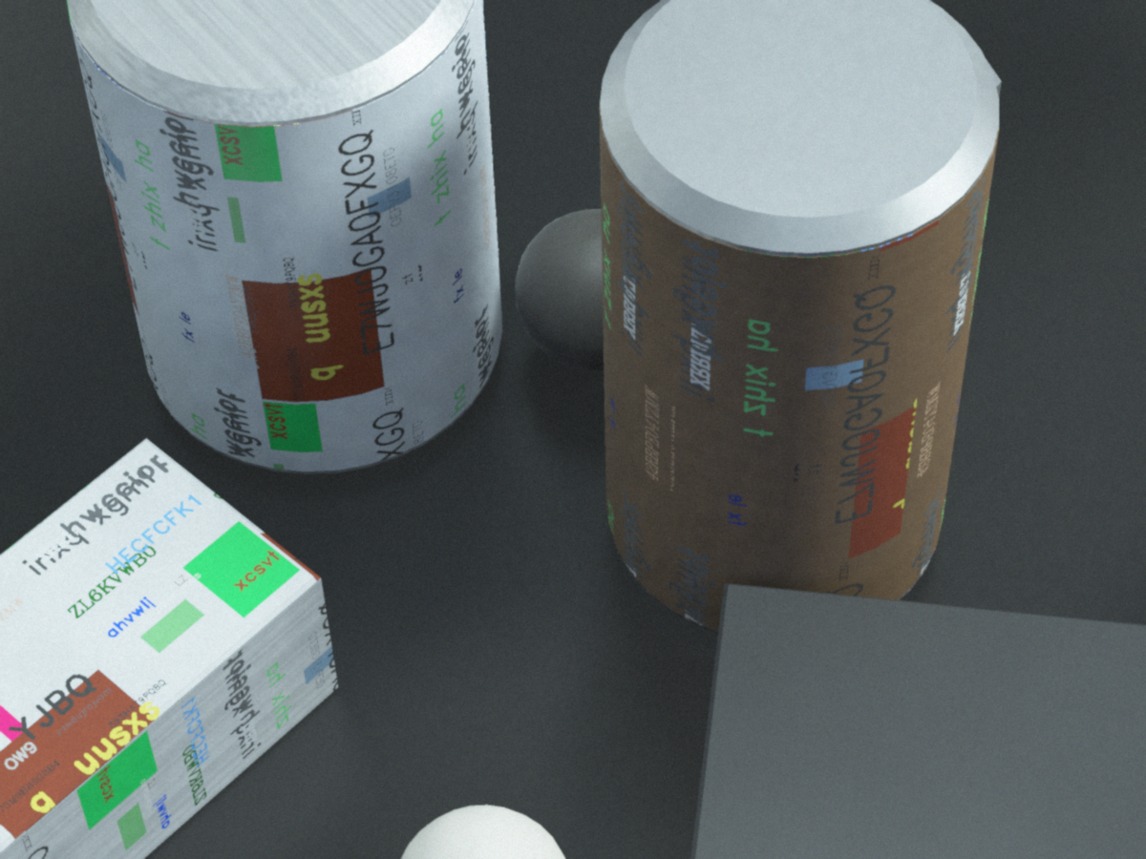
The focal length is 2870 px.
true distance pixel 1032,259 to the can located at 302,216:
6.9 inches
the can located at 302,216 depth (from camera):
20.1 inches
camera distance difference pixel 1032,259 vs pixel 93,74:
4.0 inches
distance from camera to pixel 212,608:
20.1 inches
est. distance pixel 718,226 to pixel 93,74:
4.8 inches
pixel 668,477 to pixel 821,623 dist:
1.5 inches
